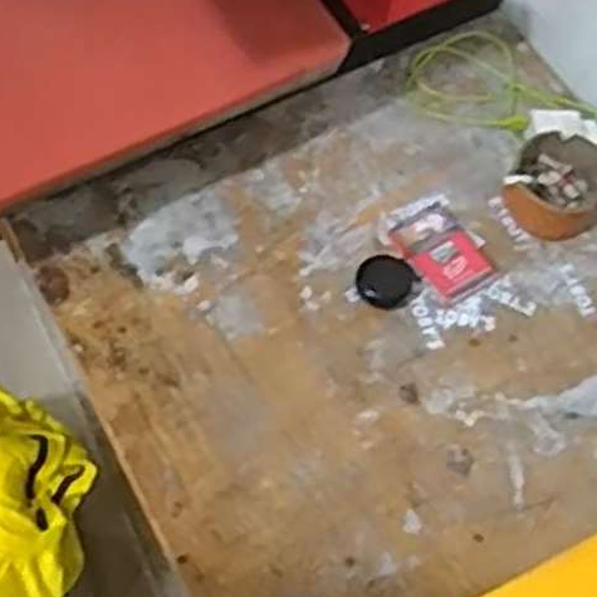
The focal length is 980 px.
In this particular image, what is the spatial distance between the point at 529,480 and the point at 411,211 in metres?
0.253

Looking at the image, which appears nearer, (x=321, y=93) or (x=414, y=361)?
(x=414, y=361)

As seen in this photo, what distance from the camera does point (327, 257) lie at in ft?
2.834

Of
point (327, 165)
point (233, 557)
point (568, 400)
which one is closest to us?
point (233, 557)

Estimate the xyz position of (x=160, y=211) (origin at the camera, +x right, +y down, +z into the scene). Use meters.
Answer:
(-0.125, -0.078, 0.871)

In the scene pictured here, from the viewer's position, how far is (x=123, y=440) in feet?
2.549

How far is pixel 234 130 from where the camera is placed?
0.909m

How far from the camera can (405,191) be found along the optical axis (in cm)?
89.8

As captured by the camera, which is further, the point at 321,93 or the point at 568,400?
the point at 321,93

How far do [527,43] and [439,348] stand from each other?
0.351 metres

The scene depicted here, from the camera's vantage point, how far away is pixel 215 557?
739 millimetres

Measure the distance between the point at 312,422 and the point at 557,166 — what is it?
32.7 centimetres

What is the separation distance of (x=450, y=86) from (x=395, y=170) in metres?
0.110

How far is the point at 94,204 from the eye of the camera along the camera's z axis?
2.833 feet

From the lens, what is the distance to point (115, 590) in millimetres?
1516

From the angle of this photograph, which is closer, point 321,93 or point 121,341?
point 121,341

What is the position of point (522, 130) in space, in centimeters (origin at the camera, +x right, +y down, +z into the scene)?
(20.7, -15.7, 92.1)

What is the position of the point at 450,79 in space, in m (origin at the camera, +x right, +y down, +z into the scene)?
(0.148, -0.214, 0.958)

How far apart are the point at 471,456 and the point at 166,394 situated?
9.79 inches

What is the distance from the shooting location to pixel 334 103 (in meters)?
0.937

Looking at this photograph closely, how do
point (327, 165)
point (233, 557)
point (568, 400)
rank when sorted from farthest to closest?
point (327, 165), point (568, 400), point (233, 557)

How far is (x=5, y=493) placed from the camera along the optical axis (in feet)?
3.326

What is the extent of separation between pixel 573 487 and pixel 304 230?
0.307m
